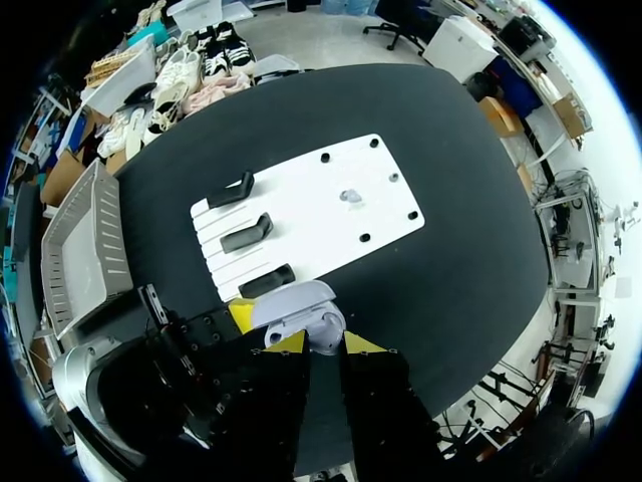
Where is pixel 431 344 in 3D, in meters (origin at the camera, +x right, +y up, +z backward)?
(0.168, -0.147, -0.282)

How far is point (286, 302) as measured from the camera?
0.10 metres

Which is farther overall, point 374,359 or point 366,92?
point 366,92

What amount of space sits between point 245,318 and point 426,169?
331 millimetres

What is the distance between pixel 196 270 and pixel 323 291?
22.6 centimetres

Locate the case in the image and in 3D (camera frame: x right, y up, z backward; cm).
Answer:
(301, 306), at (-1.2, -2.8, -10.5)

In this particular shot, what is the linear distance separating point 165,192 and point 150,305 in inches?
9.24

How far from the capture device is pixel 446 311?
28.7 centimetres

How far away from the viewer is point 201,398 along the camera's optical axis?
0.358 feet

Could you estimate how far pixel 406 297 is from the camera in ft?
0.92

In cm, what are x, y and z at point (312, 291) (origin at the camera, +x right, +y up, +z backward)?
(-0.7, -2.1, -10.8)

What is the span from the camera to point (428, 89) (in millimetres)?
322

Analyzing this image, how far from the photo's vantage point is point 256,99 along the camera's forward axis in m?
0.28

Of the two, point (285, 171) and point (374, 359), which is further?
point (285, 171)

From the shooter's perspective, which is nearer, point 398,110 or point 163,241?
point 163,241

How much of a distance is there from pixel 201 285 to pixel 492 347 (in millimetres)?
530

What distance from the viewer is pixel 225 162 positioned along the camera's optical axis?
0.872 ft

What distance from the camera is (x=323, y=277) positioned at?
269 millimetres
